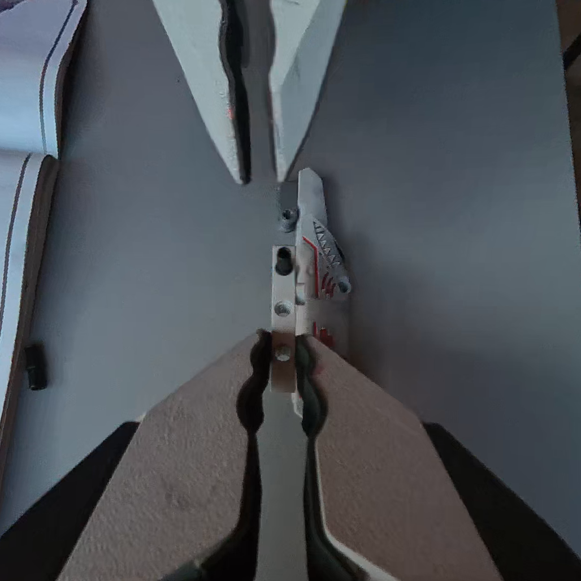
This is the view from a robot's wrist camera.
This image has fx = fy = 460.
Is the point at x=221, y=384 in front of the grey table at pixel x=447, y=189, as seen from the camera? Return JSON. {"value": true}
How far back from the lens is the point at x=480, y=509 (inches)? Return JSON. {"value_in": 2.8}
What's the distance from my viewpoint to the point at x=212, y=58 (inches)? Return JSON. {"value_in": 5.8}
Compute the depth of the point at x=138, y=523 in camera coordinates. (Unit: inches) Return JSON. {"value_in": 2.7}
